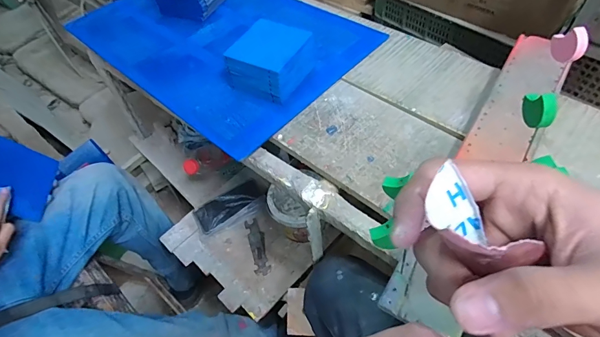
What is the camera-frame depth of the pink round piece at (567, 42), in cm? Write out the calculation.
Edge pixels: (550, 44), (588, 44)
Physical size across the view ≈ 4.6 cm
Size in pixels = 588 − 550 = 38 px
Focal length ≈ 370 px
Depth = focal length × physical size ÷ size in pixels = 370 × 4.6 ÷ 38 = 44.8 cm
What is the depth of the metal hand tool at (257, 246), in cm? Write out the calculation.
Edge pixels: (251, 218), (264, 275)
Physical size across the view ≈ 13.3 cm
Size in pixels = √((264 − 251)² + (275 − 218)²) = 58 px
Depth = focal length × physical size ÷ size in pixels = 370 × 13.3 ÷ 58 = 84.8 cm
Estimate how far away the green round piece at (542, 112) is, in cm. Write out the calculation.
Edge pixels: (521, 110), (558, 110)
Physical size across the view ≈ 3.8 cm
Size in pixels = 558 − 521 = 37 px
Depth = focal length × physical size ÷ size in pixels = 370 × 3.8 ÷ 37 = 38.0 cm
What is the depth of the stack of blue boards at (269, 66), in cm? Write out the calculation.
Edge pixels: (224, 61), (315, 61)
Physical size across the view ≈ 15.8 cm
Size in pixels = 315 − 224 = 91 px
Depth = focal length × physical size ÷ size in pixels = 370 × 15.8 ÷ 91 = 64.2 cm
